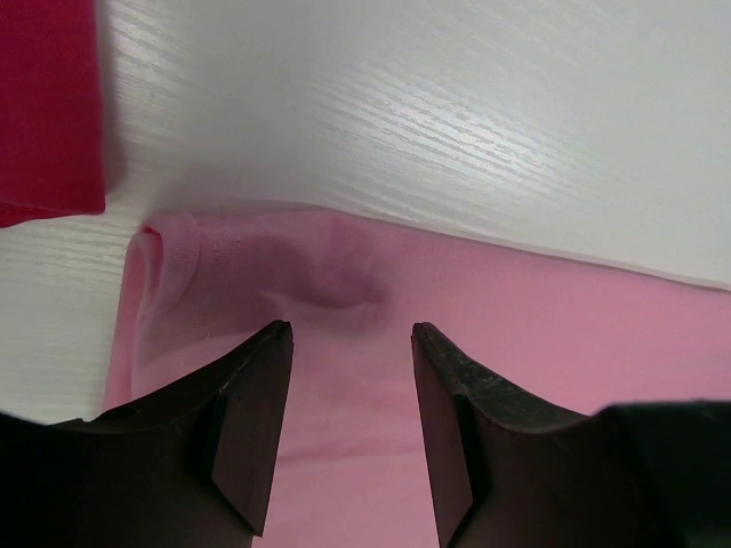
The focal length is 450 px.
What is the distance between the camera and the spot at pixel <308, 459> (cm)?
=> About 19.6 cm.
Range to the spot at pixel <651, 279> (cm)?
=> I'd estimate 20.5 cm.
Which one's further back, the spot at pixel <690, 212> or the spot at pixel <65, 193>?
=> The spot at pixel <690, 212> is further.
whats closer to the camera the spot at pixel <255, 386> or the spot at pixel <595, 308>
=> Going with the spot at pixel <255, 386>.
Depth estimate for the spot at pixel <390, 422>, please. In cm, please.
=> It's 19.8 cm away.
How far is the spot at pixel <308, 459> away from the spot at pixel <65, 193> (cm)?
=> Approximately 14.2 cm.
